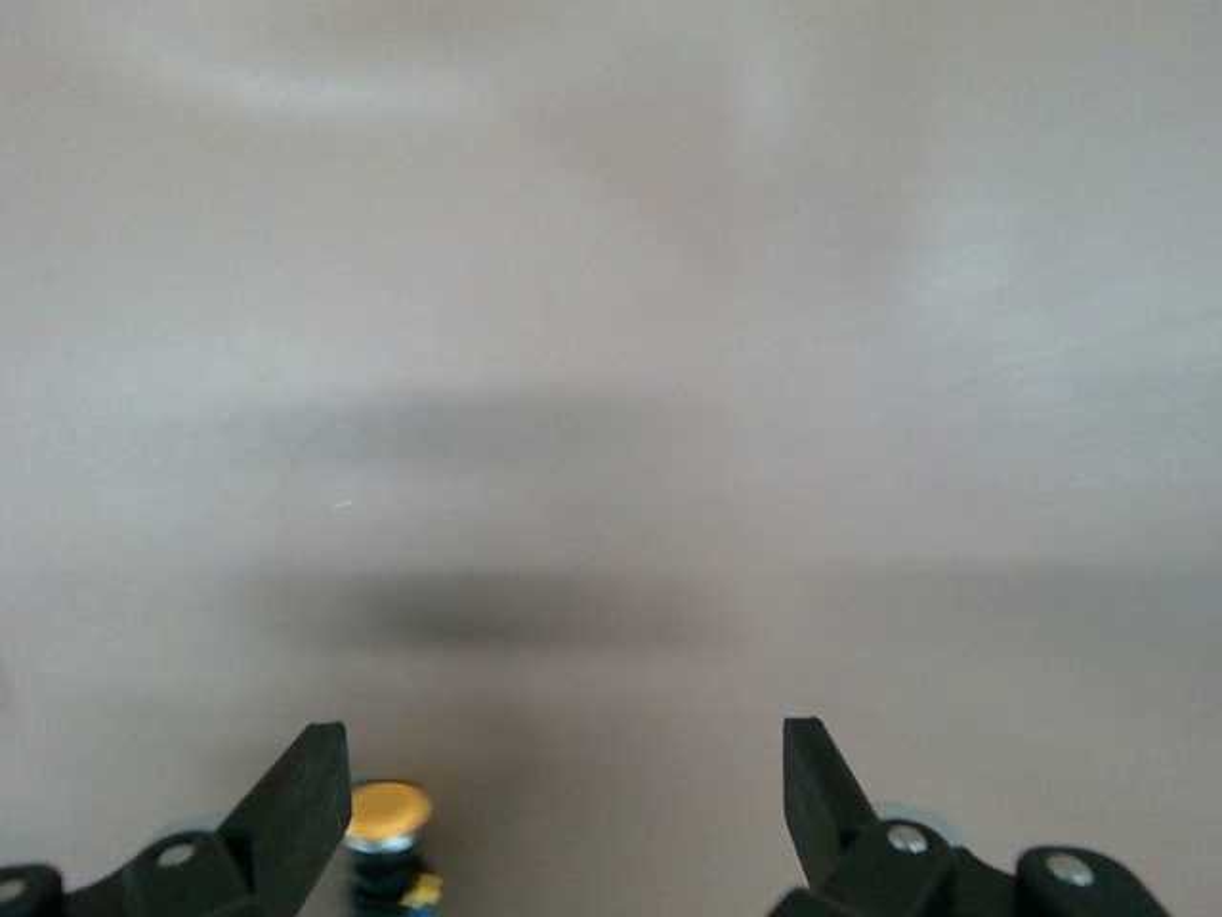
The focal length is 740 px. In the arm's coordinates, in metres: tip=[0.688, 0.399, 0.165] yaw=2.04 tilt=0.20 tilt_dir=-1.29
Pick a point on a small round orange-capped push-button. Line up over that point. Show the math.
Small round orange-capped push-button: pixel (390, 818)
Where the gripper would land: (660, 566)
Gap right in the picture ≈ -0.117 m
Gap up in the picture ≈ -0.111 m
Picture right, in the arm's axes = (cos(yaw), sin(yaw)) = (cos(2.04), sin(2.04)) = (-0.452, 0.892)
Picture up, in the arm's axes = (-sin(yaw), cos(yaw)) = (-0.892, -0.452)
Move = gap right × picture right + gap up × picture up = -0.117 × (-0.452, 0.892) + (-0.111) × (-0.892, -0.452) = (0.152, -0.054) m
New position = tip + move = (0.688, 0.399) + (0.152, -0.054) = (0.840, 0.345) m
Distance to move = √(0.152² + (-0.054)²) = 0.161 m
Lined up before the move (within 0.02 m)? 0.161 ≥ 0.02, so no
